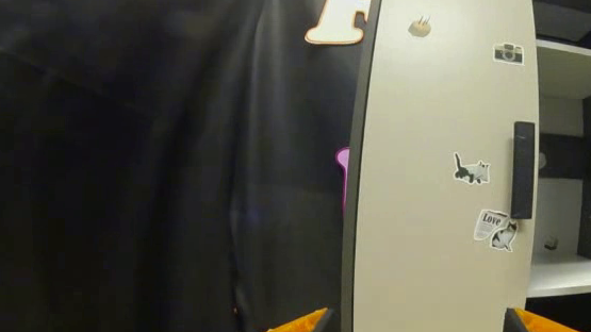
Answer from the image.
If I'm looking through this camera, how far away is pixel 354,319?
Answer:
Roughly 0.431 m.
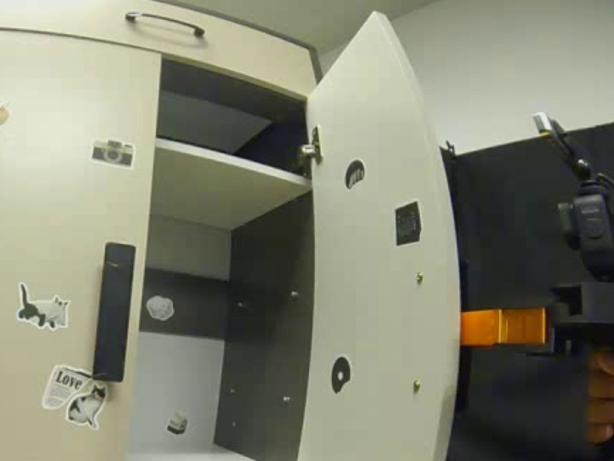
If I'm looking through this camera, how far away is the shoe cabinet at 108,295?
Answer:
Roughly 0.369 m.
